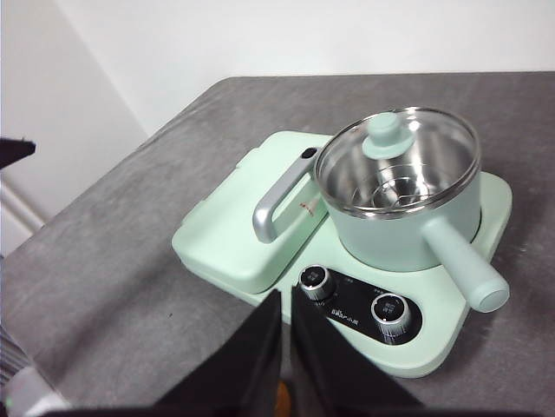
xyz of the lid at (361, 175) relative to the camera, in meters, axes x right, y down, z forward.
0.083, -0.034, 0.424
In the camera's frame, with x right, y down, z forward, what is the (x, y, z) position of the knob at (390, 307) in meters?
0.095, 0.091, 0.352
